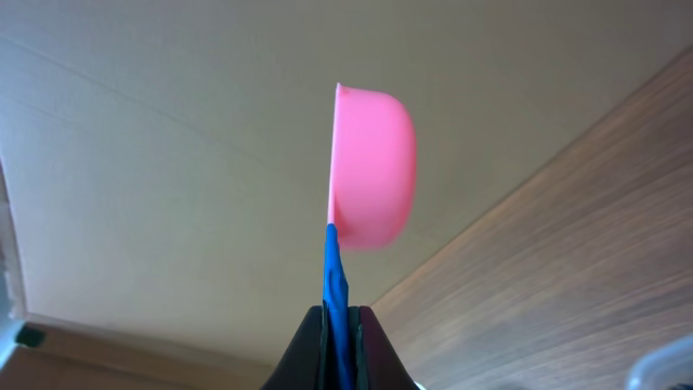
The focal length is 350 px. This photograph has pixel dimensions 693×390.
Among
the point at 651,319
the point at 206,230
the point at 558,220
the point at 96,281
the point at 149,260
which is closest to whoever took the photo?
the point at 651,319

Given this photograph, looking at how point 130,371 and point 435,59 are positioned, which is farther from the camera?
point 130,371

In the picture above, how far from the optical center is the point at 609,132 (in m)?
0.434

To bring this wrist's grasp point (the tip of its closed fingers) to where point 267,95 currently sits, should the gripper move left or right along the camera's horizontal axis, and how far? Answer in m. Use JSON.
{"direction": "left", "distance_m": 0.096}

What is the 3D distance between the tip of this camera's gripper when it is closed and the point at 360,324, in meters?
0.017

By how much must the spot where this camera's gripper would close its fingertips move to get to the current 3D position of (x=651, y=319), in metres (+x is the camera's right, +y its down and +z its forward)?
(0.290, 0.082, 0.232)

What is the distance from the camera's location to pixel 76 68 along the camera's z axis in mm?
440

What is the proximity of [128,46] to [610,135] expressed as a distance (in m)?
0.598

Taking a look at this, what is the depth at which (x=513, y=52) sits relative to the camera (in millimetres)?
399

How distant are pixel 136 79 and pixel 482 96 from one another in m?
0.440

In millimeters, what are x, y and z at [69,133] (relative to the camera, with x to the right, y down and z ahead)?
(-404, -90, 514)

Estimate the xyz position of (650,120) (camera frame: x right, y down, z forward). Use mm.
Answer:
(349, -84, 395)

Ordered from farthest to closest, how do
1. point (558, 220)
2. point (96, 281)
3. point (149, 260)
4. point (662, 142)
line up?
point (96, 281), point (149, 260), point (558, 220), point (662, 142)

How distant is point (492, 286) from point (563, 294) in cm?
11.2

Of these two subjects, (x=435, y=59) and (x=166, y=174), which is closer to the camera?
(x=435, y=59)

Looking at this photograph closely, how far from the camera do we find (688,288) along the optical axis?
1.023 feet

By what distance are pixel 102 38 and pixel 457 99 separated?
1.431ft

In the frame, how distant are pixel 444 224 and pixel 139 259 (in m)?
0.627

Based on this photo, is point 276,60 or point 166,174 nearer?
point 276,60

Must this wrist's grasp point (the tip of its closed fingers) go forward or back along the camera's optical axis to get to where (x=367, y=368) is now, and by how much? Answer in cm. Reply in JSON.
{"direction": "back", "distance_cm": 3.3}

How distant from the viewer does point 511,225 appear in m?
0.524

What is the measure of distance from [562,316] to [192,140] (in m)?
0.533

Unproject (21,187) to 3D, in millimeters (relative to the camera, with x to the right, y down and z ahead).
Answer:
(-555, -11, 600)

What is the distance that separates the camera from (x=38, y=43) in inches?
16.60

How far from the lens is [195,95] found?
459 millimetres

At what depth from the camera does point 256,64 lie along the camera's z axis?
42.4cm

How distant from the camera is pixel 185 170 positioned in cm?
55.4
